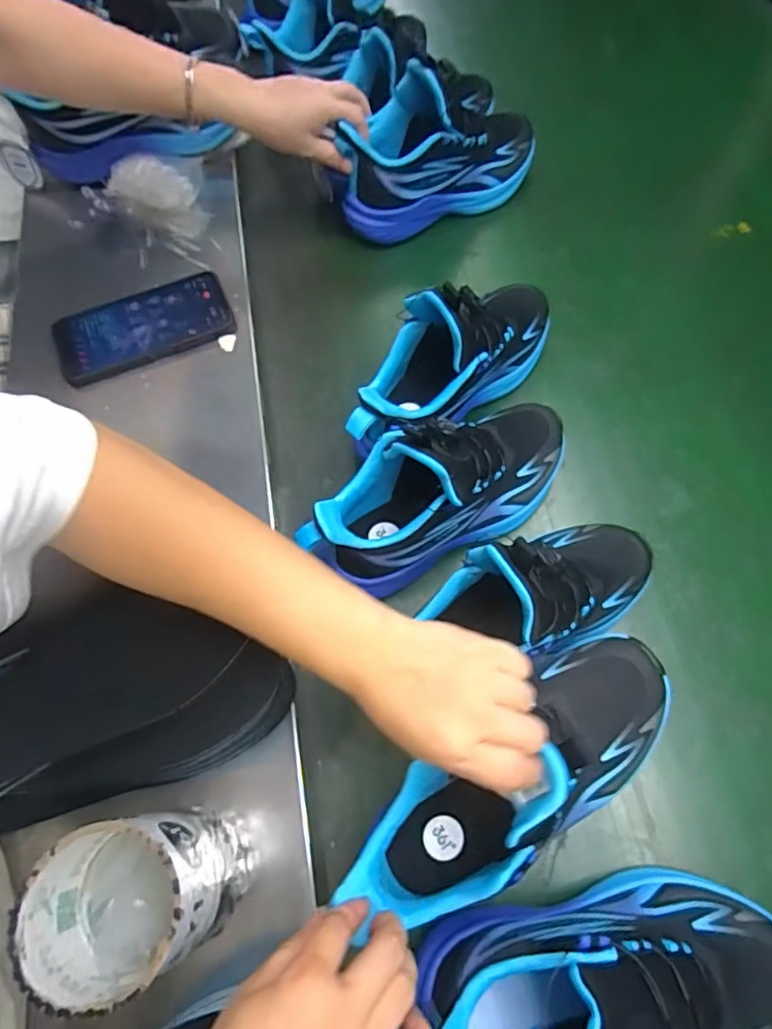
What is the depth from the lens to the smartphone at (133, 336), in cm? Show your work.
Edge pixels: (58, 357), (227, 300)
Physical size parallel to the image plane ≈ 17.3 cm
Size in the image = √((227 − 58)² + (357 − 300)²) = 178 px
Focal length ≈ 580 px
Depth = focal length × physical size ÷ size in the image = 580 × 17.3 ÷ 178 = 56.4 cm
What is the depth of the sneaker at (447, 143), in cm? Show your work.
Edge pixels: (337, 140), (534, 140)
Physical size parallel to the image plane ≈ 20.6 cm
Size in the image = 534 − 337 = 197 px
Depth = focal length × physical size ÷ size in the image = 580 × 20.6 ÷ 197 = 60.6 cm
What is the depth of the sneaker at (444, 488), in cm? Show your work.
Edge pixels: (305, 550), (558, 415)
Physical size parallel to the image plane ≈ 22.4 cm
Size in the image = √((558 − 305)² + (550 − 415)²) = 287 px
Depth = focal length × physical size ÷ size in the image = 580 × 22.4 ÷ 287 = 45.3 cm
